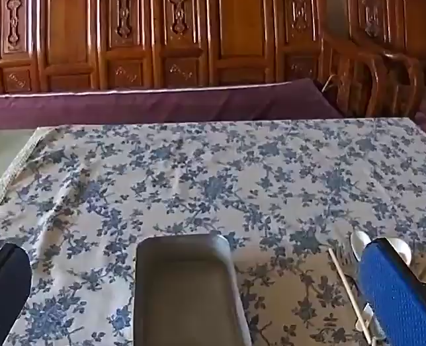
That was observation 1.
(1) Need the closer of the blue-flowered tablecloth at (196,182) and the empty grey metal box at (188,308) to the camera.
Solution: the empty grey metal box
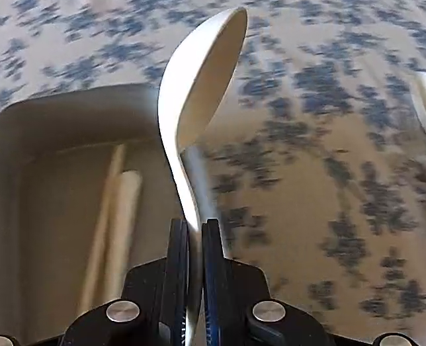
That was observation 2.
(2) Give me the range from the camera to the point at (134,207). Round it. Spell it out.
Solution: ten inches
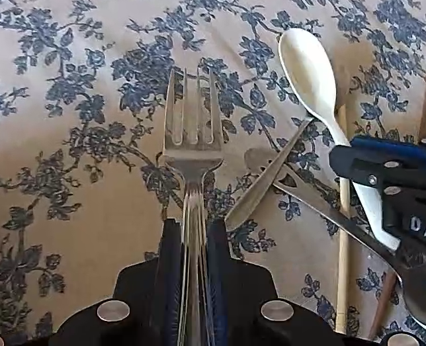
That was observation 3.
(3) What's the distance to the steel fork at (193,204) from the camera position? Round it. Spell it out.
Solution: five inches
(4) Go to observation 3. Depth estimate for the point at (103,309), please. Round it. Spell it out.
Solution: three inches
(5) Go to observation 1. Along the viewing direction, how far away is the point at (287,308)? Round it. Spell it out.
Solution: twenty inches
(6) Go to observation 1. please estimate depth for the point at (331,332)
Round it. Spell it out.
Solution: eighteen inches
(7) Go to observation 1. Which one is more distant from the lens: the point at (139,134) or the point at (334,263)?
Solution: the point at (139,134)
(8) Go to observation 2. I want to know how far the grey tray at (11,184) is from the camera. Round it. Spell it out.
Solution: nine inches
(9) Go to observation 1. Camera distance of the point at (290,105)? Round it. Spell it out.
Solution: fifty-four inches
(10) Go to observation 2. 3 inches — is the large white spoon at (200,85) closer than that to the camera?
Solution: no
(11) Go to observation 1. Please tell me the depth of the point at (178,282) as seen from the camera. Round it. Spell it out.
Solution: twenty-one inches
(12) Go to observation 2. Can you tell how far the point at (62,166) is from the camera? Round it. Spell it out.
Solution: ten inches
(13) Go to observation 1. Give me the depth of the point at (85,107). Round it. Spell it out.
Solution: fifty-six inches
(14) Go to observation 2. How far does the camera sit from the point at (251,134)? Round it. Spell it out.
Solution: twelve inches
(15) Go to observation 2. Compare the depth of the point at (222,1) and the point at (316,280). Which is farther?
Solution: the point at (222,1)
